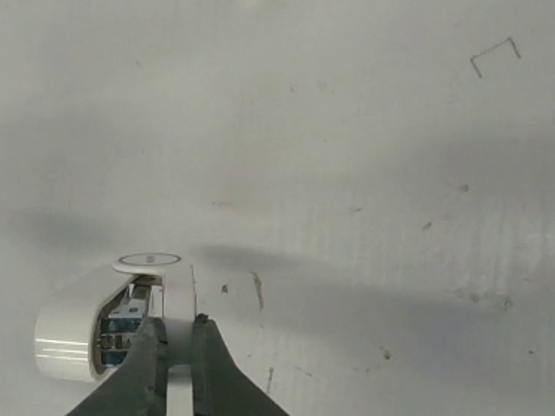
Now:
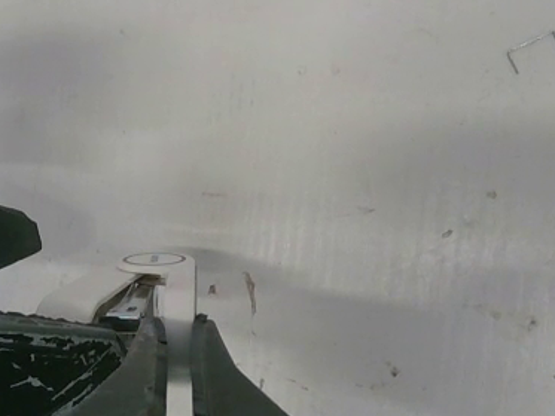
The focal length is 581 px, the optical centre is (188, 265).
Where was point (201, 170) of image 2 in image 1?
[211, 181]
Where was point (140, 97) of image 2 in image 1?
[156, 120]
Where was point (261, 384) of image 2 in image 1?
[270, 374]
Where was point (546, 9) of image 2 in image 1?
[503, 18]
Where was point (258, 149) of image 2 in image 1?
[259, 160]
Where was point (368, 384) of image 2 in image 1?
[364, 367]
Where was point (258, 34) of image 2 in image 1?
[254, 58]
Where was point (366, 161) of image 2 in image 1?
[353, 164]
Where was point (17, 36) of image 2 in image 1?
[49, 73]
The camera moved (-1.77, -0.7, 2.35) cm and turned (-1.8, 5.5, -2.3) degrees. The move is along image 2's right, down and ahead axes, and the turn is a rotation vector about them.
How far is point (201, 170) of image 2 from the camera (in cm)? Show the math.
Same point in image 1: (211, 181)
Lens distortion: small
Without the rotation = (211, 181) rotated by (1.8, -5.5, 2.3) degrees = (159, 162)
Disparity in x = 159 - 201 = -42 px
Pixels from centre = 159 - 188 = -29 px
Depth = (focal length * move right - pixels from centre * move ahead) / disparity = (581 * (-1.77) - (-29) * 2.35) / (-42) = (-1028.37 - (-68.15)) / (-42) = -960.22 / (-42) = 22.9 cm
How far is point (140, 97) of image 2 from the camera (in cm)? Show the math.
Same point in image 1: (156, 120)
Lens distortion: small
Without the rotation = (156, 120) rotated by (1.8, -5.5, 2.3) degrees = (105, 97)
Disparity in x = 105 - 140 = -35 px
Pixels from centre = 105 - 188 = -83 px
Depth = (focal length * move right - pixels from centre * move ahead) / disparity = (581 * (-1.77) - (-83) * 2.35) / (-35) = (-1028.37 - (-195.05)) / (-35) = -833.32 / (-35) = 23.8 cm
